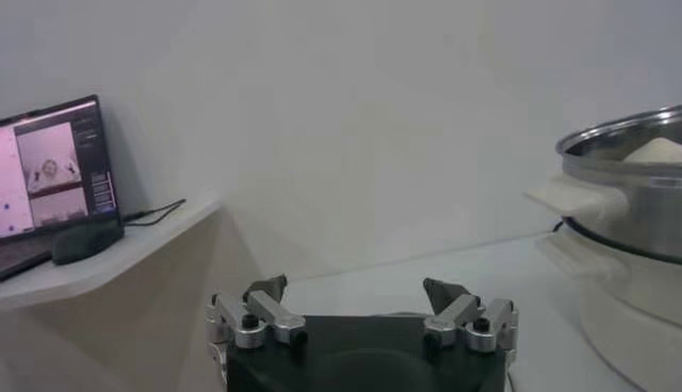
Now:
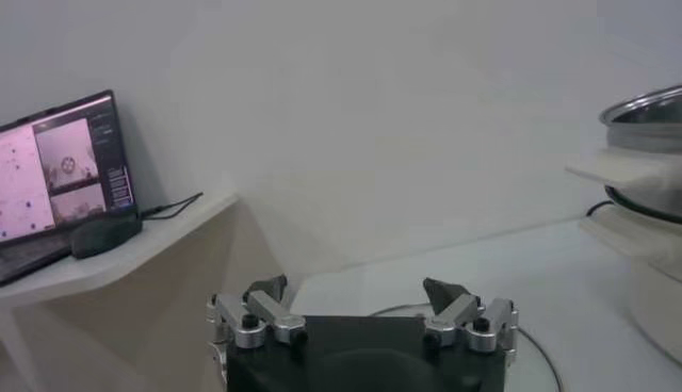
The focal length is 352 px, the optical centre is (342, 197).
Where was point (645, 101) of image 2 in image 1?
[597, 131]
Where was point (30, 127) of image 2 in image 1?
[11, 128]
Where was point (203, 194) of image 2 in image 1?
[185, 200]
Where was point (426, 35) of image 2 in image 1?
[407, 56]
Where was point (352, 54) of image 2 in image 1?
[335, 70]
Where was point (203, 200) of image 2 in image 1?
[185, 207]
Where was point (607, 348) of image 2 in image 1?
[559, 357]
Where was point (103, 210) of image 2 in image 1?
[85, 214]
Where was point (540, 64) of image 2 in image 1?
[512, 87]
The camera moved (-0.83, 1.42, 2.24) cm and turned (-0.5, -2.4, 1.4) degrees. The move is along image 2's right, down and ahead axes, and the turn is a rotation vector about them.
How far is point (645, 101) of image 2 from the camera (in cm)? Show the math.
Match in image 1: (597, 131)
Lens distortion: small
Corrected for the turn = (597, 131) rotated by (0.5, 2.4, -1.4) degrees = (619, 119)
Parallax in x = 619 - 645 = -26 px
Pixels from centre = 619 - 342 = 277 px
Depth = (focal length * move right - pixels from centre * move ahead) / parallax = (352 * (-0.83) - 277 * 2.24) / (-26) = (-292.16 - 620.48) / (-26) = -912.64 / (-26) = 35.1 cm
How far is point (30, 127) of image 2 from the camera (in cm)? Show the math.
Match in image 1: (11, 128)
Lens distortion: small
Corrected for the turn = (11, 128) rotated by (0.5, 2.4, -1.4) degrees = (36, 135)
Parallax in y = 135 - 127 = 8 px, too small to triangulate
Estimated depth ≈ 71.1 cm
